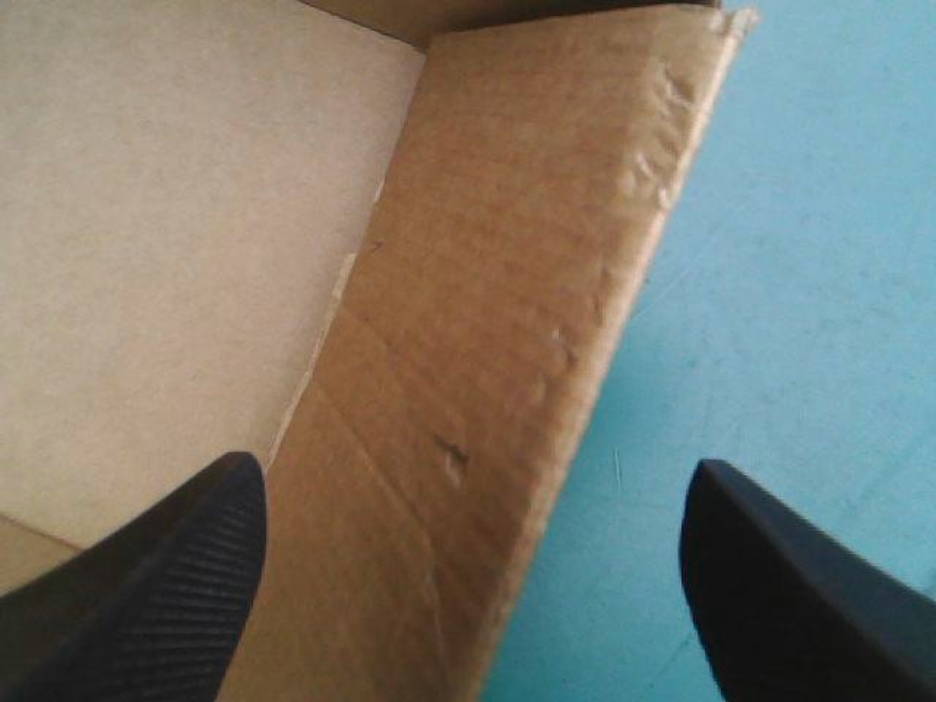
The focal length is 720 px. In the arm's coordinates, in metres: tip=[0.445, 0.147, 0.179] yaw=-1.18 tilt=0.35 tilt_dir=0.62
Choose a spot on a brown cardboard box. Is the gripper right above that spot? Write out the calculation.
Brown cardboard box: pixel (199, 149)
Where the gripper would land: (474, 506)
Offset right in the picture: about -0.089 m
Offset up in the picture: about 0.078 m
Picture right, in the arm's axes = (cos(yaw), sin(yaw)) = (cos(-1.18), sin(-1.18)) = (0.381, -0.925)
Picture up, in the arm's axes = (-sin(yaw), cos(yaw)) = (0.925, 0.381)
Move = offset right * picture right + offset up * picture up = -0.089 * (0.381, -0.925) + 0.078 * (0.925, 0.381) = (0.038, 0.112) m
Goal = tip + move = (0.445, 0.147) + (0.038, 0.112) = (0.483, 0.259) m
Length of the move = sqrt(0.038^2 + 0.112^2) = 0.118 m
Lined up (within 0.02 m)? 0.118 >= 0.02, so no
